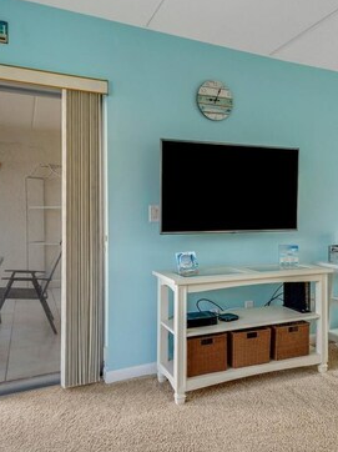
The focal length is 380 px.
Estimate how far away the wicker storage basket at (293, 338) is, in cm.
277.9
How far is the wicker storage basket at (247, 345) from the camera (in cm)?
264.6
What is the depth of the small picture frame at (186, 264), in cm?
265.2
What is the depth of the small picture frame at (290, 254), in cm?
305.3
